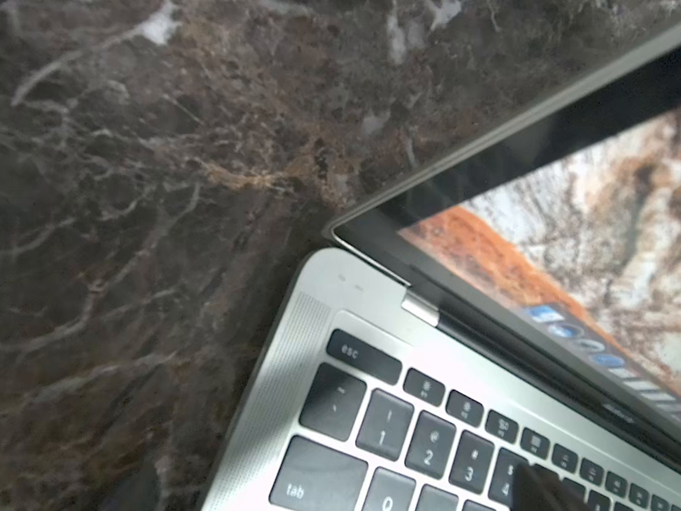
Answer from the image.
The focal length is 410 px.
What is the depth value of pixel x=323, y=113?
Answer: The camera sees pixel x=323, y=113 at a depth of 4.9 inches.
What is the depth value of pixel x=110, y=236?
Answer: The camera sees pixel x=110, y=236 at a depth of 3.8 inches.
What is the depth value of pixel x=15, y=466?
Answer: The camera sees pixel x=15, y=466 at a depth of 3.4 inches.
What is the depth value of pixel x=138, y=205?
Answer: The camera sees pixel x=138, y=205 at a depth of 3.9 inches.
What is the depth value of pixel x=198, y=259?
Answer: The camera sees pixel x=198, y=259 at a depth of 4.1 inches.
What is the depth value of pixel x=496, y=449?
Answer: The camera sees pixel x=496, y=449 at a depth of 5.5 inches.
